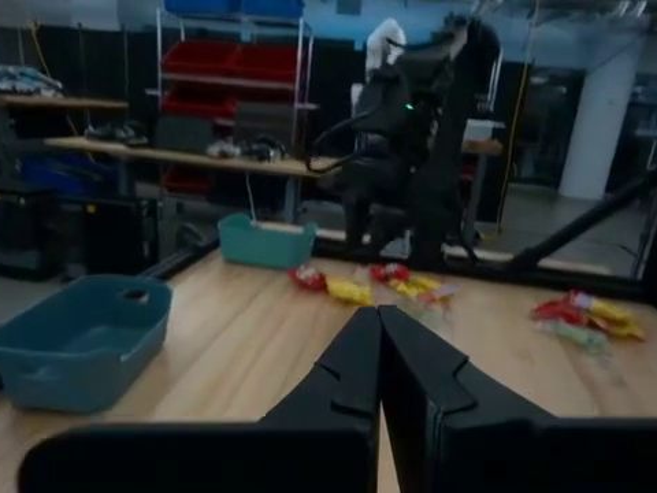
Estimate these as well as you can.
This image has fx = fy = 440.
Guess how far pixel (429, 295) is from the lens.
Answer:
The z-distance from the camera to pixel (429, 295) is 64.6 centimeters.
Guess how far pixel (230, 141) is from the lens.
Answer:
The z-distance from the camera to pixel (230, 141) is 275.2 centimeters.
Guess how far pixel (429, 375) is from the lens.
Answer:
The z-distance from the camera to pixel (429, 375) is 7.0 centimeters.
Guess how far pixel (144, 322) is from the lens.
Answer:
The z-distance from the camera to pixel (144, 322) is 46.9 centimeters.
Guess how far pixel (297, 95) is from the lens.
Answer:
The z-distance from the camera to pixel (297, 95) is 349.1 centimeters.
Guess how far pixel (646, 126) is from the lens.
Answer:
The z-distance from the camera to pixel (646, 126) is 417.3 centimeters.
